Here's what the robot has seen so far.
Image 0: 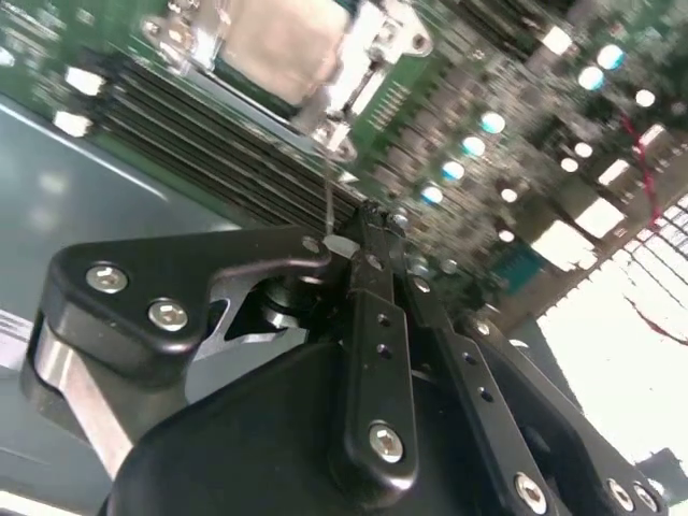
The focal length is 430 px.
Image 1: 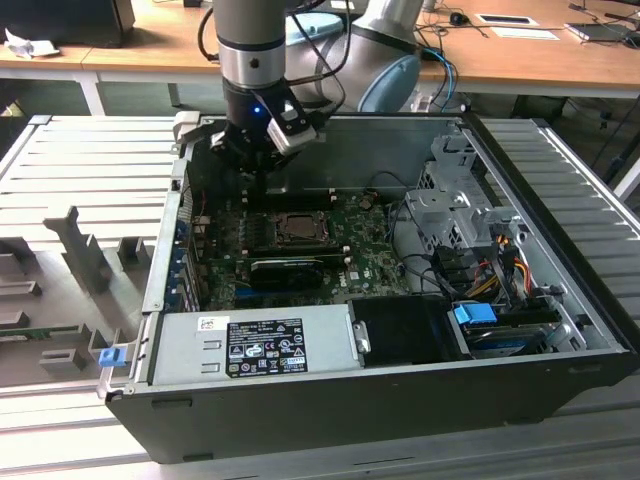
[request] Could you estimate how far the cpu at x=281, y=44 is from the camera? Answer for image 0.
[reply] 16.8 cm
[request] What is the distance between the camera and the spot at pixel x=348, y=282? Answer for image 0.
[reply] 10.9 cm
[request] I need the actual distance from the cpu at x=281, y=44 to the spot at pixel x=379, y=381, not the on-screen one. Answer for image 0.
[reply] 14.5 cm
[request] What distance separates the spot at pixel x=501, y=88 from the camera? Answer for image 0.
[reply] 18.2 cm
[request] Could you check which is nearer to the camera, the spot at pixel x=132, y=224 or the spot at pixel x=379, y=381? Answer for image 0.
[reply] the spot at pixel x=379, y=381
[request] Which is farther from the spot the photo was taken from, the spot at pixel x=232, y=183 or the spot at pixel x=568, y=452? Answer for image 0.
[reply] the spot at pixel x=232, y=183
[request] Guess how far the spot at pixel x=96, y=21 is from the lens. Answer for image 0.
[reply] 17.3 cm
